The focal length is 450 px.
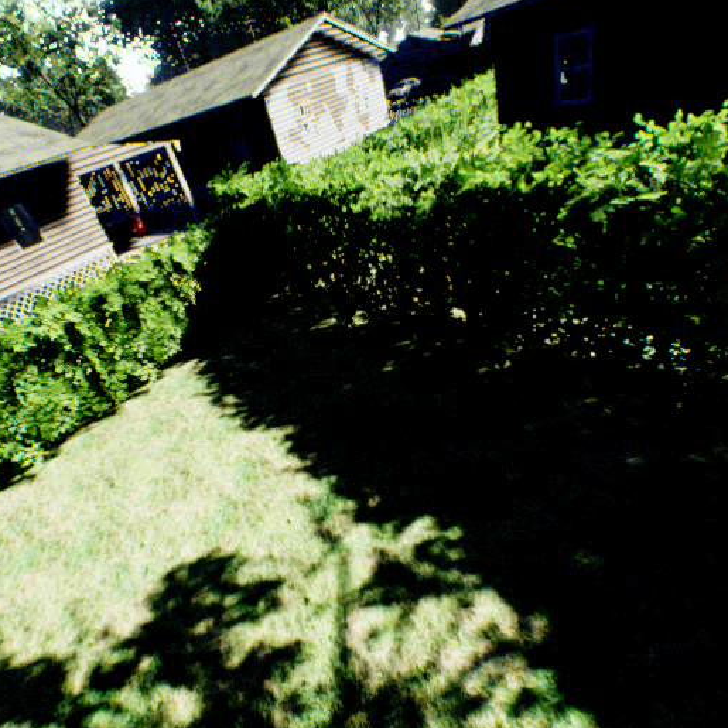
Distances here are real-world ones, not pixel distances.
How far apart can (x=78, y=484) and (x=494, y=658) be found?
6.50m

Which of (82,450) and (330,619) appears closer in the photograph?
(330,619)

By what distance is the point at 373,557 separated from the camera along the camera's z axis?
187 inches

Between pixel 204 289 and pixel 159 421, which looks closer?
pixel 159 421

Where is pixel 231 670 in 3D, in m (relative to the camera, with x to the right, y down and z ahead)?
(-1.25, 2.86, 4.08)

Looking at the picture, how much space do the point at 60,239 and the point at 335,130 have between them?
15041mm

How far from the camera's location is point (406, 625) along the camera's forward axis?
4115mm

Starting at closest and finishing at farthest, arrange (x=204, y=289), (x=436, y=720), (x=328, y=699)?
(x=436, y=720) < (x=328, y=699) < (x=204, y=289)

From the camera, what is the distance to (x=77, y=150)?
1528 centimetres

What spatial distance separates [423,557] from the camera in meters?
4.64

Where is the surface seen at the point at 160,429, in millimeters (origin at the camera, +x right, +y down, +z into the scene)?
(-3609, 1159, 7701)

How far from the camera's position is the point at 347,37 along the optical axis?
2433 centimetres

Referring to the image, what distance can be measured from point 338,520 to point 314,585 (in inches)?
31.9

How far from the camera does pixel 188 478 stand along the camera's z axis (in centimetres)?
645

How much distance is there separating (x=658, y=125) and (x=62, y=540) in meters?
14.3

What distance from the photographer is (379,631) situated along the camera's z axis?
162 inches

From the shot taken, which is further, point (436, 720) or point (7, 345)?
point (7, 345)

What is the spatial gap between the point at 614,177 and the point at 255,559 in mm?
5362

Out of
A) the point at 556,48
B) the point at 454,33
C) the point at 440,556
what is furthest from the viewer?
the point at 454,33

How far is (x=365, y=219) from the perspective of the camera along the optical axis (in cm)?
690

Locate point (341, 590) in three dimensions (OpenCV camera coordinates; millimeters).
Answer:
(-246, 2296, 4525)

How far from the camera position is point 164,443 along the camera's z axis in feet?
24.0

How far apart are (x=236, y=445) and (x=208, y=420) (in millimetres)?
1076
